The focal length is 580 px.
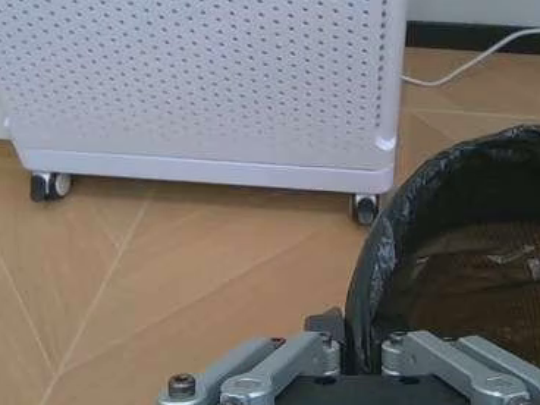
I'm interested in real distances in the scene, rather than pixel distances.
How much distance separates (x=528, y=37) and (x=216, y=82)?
75.0 cm

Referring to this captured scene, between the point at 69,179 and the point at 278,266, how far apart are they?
394 millimetres

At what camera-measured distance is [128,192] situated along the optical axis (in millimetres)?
940

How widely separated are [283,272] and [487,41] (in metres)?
0.71

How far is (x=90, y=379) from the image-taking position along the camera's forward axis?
70.6 centimetres

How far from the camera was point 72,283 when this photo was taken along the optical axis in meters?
0.82

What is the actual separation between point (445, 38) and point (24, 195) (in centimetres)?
85.6

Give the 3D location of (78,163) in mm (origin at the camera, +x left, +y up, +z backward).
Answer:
(280, 58, -881)

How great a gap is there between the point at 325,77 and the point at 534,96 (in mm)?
572

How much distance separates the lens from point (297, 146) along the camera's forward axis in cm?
77.9

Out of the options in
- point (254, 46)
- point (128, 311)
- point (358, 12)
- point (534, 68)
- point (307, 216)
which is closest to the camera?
point (358, 12)

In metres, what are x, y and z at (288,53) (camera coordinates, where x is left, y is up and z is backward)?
(-0.022, 0.177, -0.686)

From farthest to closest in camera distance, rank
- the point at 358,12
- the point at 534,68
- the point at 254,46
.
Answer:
the point at 534,68
the point at 254,46
the point at 358,12

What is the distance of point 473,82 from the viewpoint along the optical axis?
1102mm

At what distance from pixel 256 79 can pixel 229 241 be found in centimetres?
24.9

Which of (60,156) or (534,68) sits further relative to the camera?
(534,68)

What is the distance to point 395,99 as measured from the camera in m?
0.72

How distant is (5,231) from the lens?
35.50 inches

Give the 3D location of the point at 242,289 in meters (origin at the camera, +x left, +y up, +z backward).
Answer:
(0.035, -0.117, -0.786)

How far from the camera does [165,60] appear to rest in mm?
727

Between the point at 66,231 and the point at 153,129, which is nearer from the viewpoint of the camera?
the point at 153,129

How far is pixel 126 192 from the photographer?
3.083 feet

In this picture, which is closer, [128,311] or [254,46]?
[254,46]
